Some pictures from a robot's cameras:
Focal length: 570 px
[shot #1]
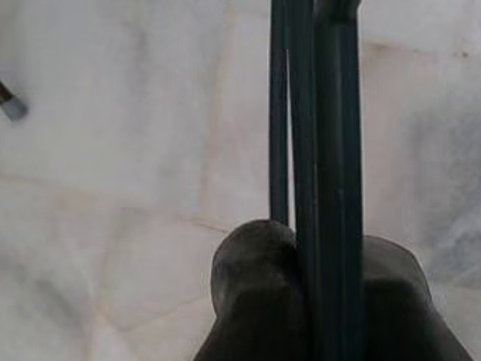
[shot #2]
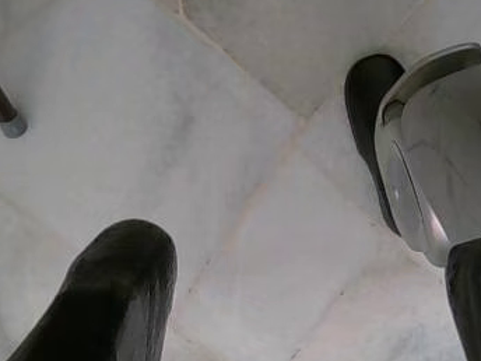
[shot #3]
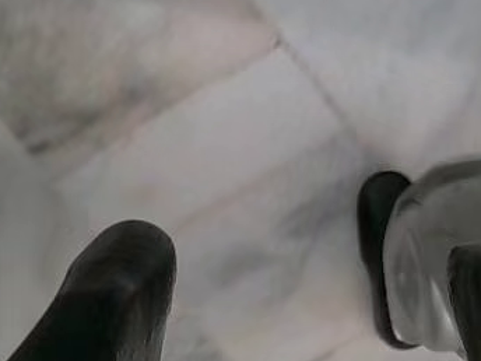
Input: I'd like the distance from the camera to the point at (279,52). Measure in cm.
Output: It's roughly 61.8 cm from the lens.
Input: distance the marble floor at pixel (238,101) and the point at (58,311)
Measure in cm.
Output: I get 56.9 cm.
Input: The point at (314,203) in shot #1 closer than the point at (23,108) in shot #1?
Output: Yes.
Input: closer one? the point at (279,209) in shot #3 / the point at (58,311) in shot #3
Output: The closer one is the point at (58,311) in shot #3.
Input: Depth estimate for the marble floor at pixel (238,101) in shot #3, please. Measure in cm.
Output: Roughly 62.9 cm.
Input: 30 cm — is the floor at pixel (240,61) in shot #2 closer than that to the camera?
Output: No.
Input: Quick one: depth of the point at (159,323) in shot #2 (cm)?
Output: That's 9.4 cm.
